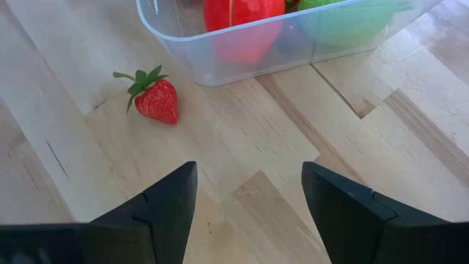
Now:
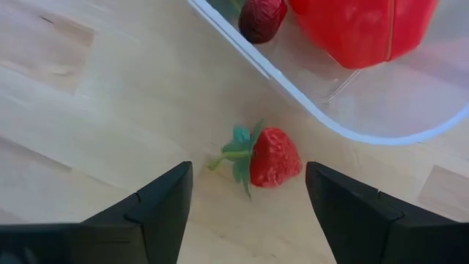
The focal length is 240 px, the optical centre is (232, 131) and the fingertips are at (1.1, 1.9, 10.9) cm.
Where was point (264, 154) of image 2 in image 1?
[150, 94]
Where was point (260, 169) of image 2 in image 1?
[143, 101]
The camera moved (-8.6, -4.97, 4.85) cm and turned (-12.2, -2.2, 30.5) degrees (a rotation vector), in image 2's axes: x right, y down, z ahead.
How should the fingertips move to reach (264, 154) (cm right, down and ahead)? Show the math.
Same point in image 1: (150, 94)
Lens distortion: small
Corrected for the turn = (150, 94) rotated by (12.2, 2.2, -30.5) degrees = (136, 89)
Parallax in x = 136 − 264 = -128 px
Pixels from centre = 136 − 232 = -96 px
Depth = (focal length × move right − pixels from centre × move ahead) ÷ parallax = (240 × (-8.6) − (-96) × 4.85) ÷ (-128) = (-2064 − (-465.6)) ÷ (-128) = -1598.4 ÷ (-128) = 12.5 cm
Right of the camera = (x − centre x) × depth ÷ focal length = (264 − 232) × 12.5 ÷ 240 = 1.7 cm
Down from the camera = (y − centre y) × depth ÷ focal length = (154 − 131) × 12.5 ÷ 240 = 1.2 cm
Offset = (right, down, depth) − fingertips = (1.7, 1.2, 12.5) − (1.1, 1.9, 10.9) = (0.6, -0.7, 1.6) cm
Would the fingertips close on that exact spot? no
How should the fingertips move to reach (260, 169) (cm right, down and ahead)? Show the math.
Same point in image 1: (143, 101)
Lens distortion: small
Corrected for the turn = (143, 101) rotated by (12.2, 2.2, -30.5) degrees = (134, 99)
Parallax in x = 134 − 260 = -126 px
Pixels from centre = 134 − 232 = -98 px
Depth = (focal length × move right − pixels from centre × move ahead) ÷ parallax = (240 × (-8.6) − (-98) × 4.85) ÷ (-126) = (-2064 − (-475.3)) ÷ (-126) = -1588.7 ÷ (-126) = 12.6 cm
Right of the camera = (x − centre x) × depth ÷ focal length = (260 − 232) × 12.6 ÷ 240 = 1.5 cm
Down from the camera = (y − centre y) × depth ÷ focal length = (169 − 131) × 12.6 ÷ 240 = 2.0 cm
Offset = (right, down, depth) − fingertips = (1.5, 2.0, 12.6) − (1.1, 1.9, 10.9) = (0.4, 0.1, 1.7) cm
Would the fingertips close on that exact spot? maybe
